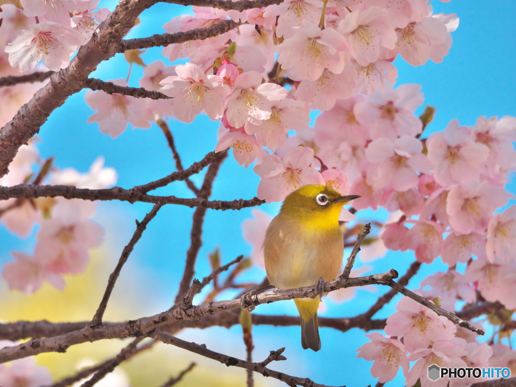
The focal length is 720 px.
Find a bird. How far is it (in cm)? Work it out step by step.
Position in the image: (306, 249)
Endpoints: (301, 345), (310, 184)
Size in the image = sqrt((310 - 301)**2 + (345 - 184)**2) = 161 px
Physical size ~ 10.2 cm
Depth = focal length * physical size / size in the image = 720 * 10.2 / 161 = 45.6 cm
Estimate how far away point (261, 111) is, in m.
0.394
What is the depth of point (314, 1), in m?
0.409
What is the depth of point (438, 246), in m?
0.525
